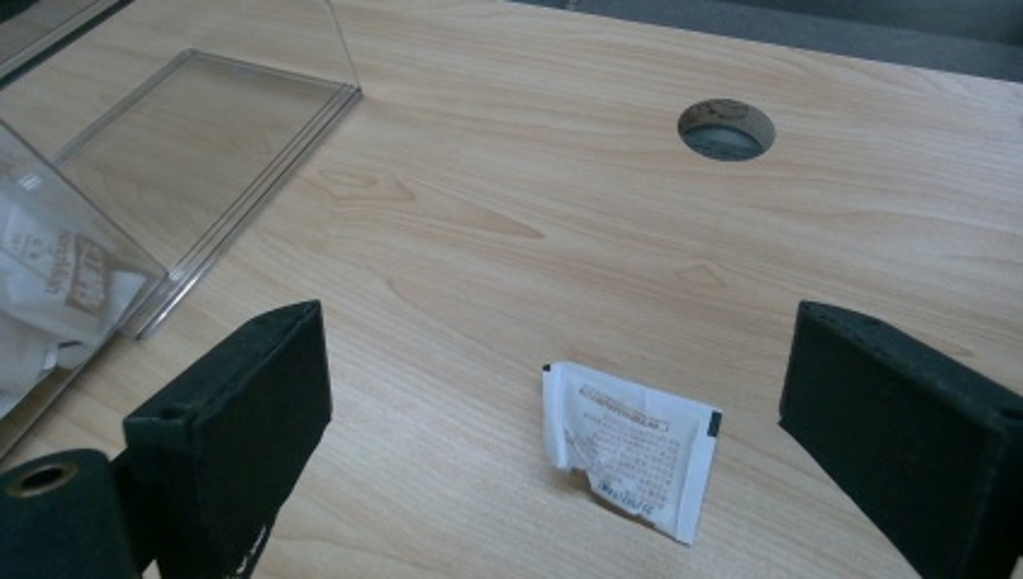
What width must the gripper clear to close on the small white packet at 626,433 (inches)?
2.3 in.
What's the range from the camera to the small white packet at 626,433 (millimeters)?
189 mm.
